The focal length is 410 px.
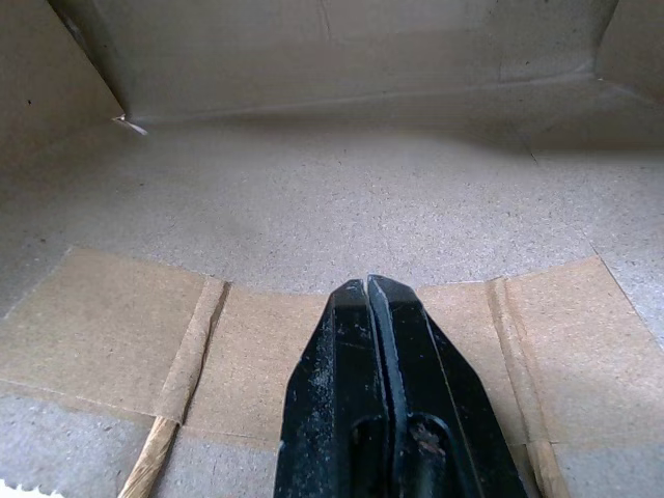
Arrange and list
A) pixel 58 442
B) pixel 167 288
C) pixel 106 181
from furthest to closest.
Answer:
pixel 106 181 → pixel 167 288 → pixel 58 442

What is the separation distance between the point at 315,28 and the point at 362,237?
123mm

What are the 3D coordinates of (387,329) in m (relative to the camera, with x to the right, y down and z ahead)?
(0.011, 0.014, 0.073)

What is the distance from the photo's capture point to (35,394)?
3.86 inches

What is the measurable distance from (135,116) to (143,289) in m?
0.14

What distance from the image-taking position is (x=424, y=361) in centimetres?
6.6

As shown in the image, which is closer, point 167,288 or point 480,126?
point 167,288

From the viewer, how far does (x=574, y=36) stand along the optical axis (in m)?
0.21

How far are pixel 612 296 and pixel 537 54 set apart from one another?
0.16 meters

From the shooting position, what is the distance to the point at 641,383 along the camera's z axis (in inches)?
3.50

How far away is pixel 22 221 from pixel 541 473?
186 mm

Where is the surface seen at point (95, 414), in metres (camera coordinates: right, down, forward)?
(-0.053, 0.038, 0.093)

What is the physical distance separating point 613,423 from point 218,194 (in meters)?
0.15

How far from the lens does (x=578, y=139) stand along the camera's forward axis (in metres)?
0.17

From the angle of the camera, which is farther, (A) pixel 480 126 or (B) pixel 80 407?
(A) pixel 480 126

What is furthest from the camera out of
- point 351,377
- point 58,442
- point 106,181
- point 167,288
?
point 106,181

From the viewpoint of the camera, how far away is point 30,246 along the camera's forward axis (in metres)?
0.14

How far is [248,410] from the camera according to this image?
0.09m

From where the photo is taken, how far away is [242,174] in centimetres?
18.0

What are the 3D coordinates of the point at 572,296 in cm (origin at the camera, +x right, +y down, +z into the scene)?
(6.7, 1.3, 11.0)

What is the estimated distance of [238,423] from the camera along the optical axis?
92mm
